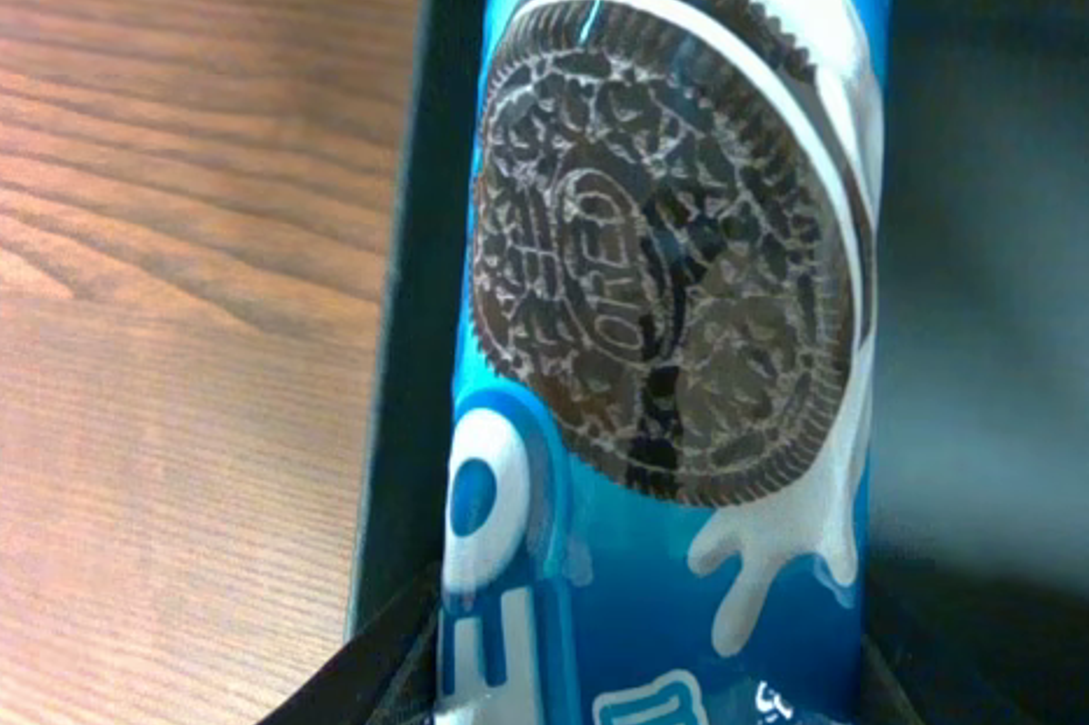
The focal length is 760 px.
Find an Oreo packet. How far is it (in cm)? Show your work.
Pixel: (654, 509)
Endpoints: (460, 334), (872, 354)
Size in pixels = √((872 − 460)² + (354 − 334)²) = 412 px
Real size ≈ 3.9 cm
Distance from the camera = focal length × real size ÷ size in pixels = 760 × 3.9 ÷ 412 = 7.2 cm
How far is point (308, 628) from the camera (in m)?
0.26
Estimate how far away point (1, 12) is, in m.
0.26
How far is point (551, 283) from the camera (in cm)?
6.9
